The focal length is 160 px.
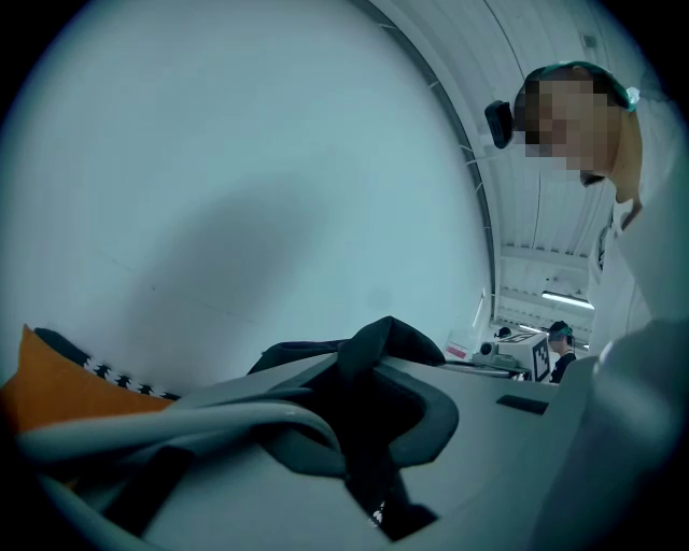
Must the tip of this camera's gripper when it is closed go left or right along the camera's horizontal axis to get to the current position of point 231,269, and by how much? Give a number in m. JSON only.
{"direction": "left", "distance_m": 0.270}

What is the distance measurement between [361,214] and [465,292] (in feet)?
4.97

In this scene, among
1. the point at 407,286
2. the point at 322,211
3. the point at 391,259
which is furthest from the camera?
the point at 407,286

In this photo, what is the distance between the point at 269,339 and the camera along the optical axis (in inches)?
15.95

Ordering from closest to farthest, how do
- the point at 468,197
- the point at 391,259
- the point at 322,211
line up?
the point at 322,211 → the point at 391,259 → the point at 468,197

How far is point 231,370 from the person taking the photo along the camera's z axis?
34.6cm

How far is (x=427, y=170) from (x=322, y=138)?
2.112 feet

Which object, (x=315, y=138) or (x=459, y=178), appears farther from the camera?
(x=459, y=178)

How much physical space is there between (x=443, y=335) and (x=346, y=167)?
1.40 m

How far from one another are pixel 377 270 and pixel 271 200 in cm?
42.7

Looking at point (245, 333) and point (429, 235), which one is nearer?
point (245, 333)

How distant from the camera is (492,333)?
12.895ft

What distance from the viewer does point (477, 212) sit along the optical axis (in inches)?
55.77

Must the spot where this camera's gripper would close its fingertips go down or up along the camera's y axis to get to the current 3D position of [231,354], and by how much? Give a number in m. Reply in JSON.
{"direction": "down", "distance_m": 0.155}

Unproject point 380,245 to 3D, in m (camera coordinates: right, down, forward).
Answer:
(0.133, -0.109, 0.601)

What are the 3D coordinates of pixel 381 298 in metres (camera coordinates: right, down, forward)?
(0.148, 0.099, 0.649)

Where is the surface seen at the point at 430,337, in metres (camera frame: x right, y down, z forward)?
(0.601, 0.448, 1.036)

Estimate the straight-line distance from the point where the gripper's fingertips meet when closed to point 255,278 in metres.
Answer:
0.35

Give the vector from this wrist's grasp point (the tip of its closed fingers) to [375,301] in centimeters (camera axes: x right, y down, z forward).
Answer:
(10.9, 5.5, 51.8)

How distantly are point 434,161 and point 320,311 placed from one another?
103.1 centimetres

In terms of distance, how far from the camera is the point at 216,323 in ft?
1.05

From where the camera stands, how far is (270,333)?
0.41 metres

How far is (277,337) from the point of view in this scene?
0.42 m

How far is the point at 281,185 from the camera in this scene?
0.36 m

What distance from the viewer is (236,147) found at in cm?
27.6

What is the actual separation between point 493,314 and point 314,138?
6.17 metres

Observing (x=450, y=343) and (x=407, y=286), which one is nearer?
(x=407, y=286)
